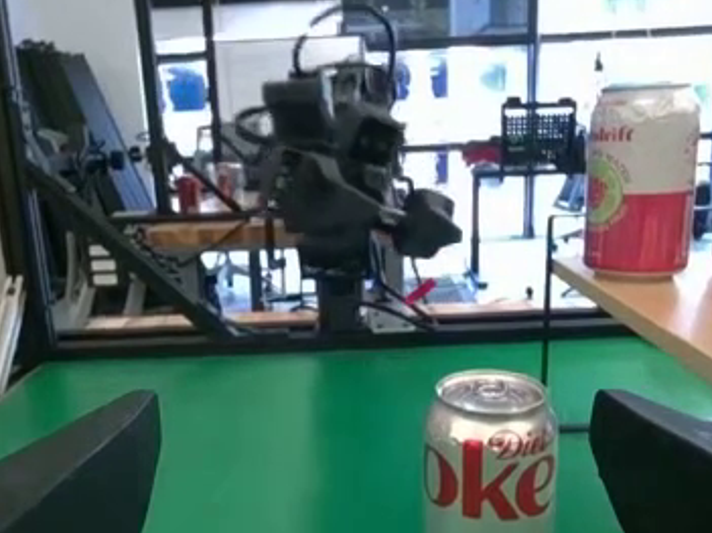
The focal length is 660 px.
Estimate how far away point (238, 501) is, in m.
0.51
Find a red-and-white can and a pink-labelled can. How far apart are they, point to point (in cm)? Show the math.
Red-and-white can: pixel (491, 430), depth: about 31.0 cm
Pink-labelled can: pixel (642, 150), depth: about 41.5 cm
Offset in the image plane: about 19.9 cm
Depth offset = 41.5 - 31.0 = 10.5 cm
Distance = sqrt(offset in the image plane^2 + depth offset^2) = sqrt(19.9^2 + 10.5^2) = 22.5 cm
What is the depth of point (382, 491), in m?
0.51
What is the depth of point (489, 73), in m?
4.11
